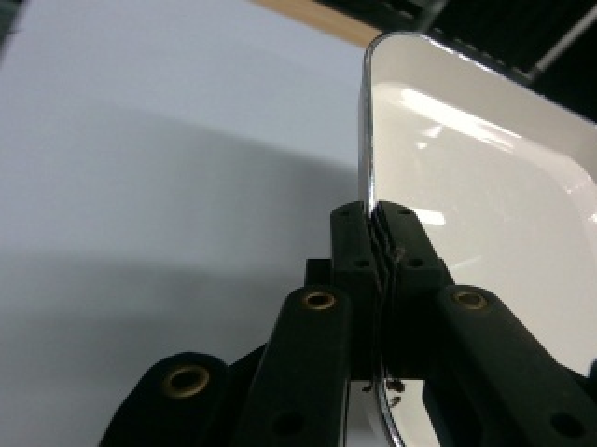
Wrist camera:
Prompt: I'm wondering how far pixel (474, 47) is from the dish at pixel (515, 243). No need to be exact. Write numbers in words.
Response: Two thousand five hundred nineteen millimetres

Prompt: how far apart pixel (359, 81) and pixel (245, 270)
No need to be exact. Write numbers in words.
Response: Two hundred twenty millimetres

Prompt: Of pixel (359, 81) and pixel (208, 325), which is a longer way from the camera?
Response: Pixel (359, 81)

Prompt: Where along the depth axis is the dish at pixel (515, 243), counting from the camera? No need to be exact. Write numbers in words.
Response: Two hundred millimetres

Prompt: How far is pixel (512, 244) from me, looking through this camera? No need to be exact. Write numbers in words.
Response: One hundred ninety-eight millimetres

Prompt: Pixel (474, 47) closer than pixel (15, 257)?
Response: No

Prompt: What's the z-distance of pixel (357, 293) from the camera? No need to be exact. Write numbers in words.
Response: Seventy-nine millimetres

